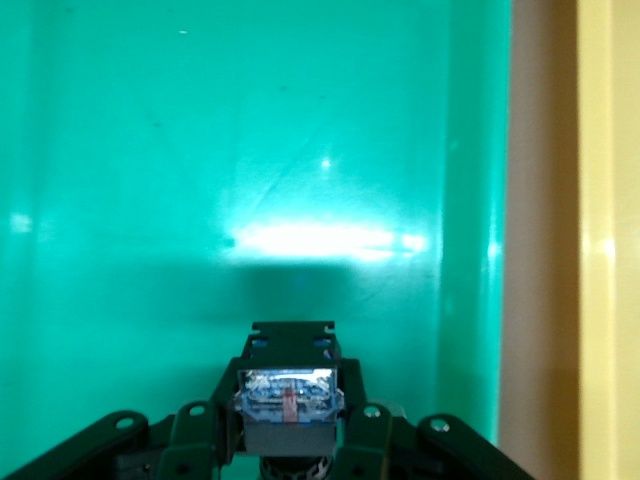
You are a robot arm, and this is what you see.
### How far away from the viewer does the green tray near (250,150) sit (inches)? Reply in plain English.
The green tray near (250,150) has a depth from the camera of 7.7 in.

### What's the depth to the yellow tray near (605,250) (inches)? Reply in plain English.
The yellow tray near (605,250) appears at a camera distance of 6.7 in.

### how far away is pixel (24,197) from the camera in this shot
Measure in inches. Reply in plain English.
The camera sees pixel (24,197) at a depth of 7.5 in.

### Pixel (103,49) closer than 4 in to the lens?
No

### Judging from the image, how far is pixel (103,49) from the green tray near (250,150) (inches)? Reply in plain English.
The straight-line distance between pixel (103,49) and the green tray near (250,150) is 3.6 in.

